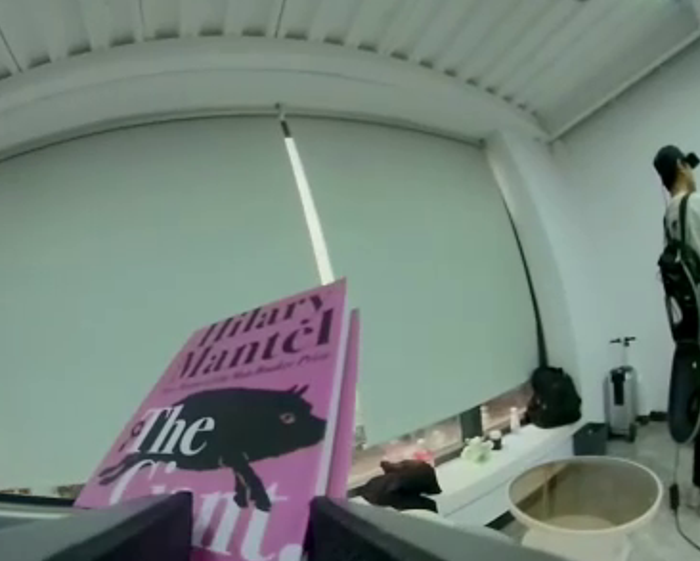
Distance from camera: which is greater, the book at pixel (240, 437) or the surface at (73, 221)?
surface at (73, 221)

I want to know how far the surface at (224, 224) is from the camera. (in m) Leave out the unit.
1.277

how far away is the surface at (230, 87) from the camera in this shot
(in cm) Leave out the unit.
144.4

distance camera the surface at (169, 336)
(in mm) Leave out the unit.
1001

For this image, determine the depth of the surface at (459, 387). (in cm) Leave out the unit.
156.3

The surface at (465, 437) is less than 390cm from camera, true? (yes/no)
yes

